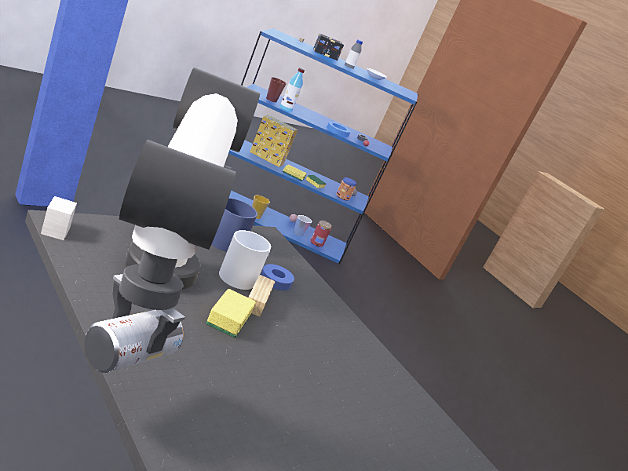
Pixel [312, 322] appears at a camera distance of 4.3 feet.
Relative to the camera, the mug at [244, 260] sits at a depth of 4.2 feet.
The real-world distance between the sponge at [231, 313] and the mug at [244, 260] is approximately 0.5 feet.
